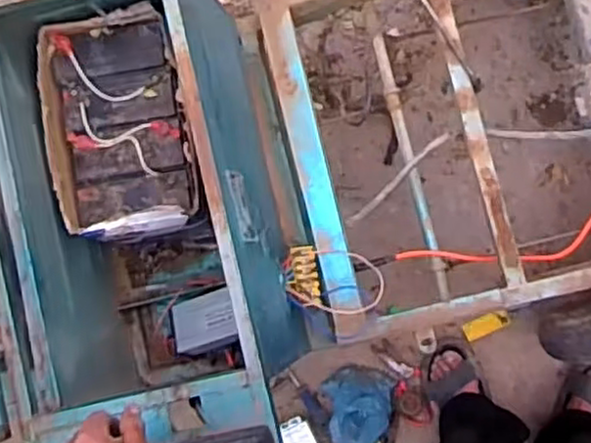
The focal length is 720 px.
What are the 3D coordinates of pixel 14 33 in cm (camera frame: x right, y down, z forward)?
(-41.2, -27.7, 111.9)

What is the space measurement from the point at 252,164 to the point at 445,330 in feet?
1.776

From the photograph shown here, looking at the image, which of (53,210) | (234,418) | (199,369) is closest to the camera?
(234,418)

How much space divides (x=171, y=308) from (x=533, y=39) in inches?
34.89

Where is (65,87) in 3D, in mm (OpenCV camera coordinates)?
(-351, -205, 1155)

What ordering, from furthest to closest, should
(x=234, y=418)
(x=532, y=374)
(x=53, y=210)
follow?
(x=532, y=374), (x=53, y=210), (x=234, y=418)

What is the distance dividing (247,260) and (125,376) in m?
0.435

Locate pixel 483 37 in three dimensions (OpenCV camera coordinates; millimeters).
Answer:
(386, -377, 1449)

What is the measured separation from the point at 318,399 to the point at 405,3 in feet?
2.783

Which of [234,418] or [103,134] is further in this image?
[103,134]

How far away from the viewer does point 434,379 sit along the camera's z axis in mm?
1414

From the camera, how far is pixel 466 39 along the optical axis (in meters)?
1.457

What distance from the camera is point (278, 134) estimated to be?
1.279 meters

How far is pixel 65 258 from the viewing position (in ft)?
3.715

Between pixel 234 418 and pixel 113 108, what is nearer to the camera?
pixel 234 418

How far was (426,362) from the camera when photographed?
56.47 inches

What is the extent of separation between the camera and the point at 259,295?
99.1cm

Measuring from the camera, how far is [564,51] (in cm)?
141.9

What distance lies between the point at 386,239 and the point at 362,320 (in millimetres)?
394

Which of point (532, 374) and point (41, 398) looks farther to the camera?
point (532, 374)

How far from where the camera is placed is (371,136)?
4.873 ft

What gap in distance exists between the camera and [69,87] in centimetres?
115.4

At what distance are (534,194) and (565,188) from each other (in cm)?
6.2
